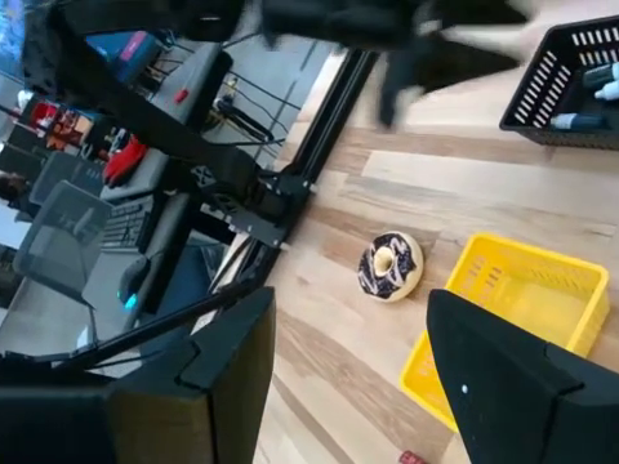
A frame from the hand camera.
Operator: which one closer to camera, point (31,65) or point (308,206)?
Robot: Point (31,65).
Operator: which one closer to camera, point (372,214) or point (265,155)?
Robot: Point (372,214).
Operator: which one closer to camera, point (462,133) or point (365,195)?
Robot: Point (462,133).
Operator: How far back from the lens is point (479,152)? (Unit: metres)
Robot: 0.475 m.
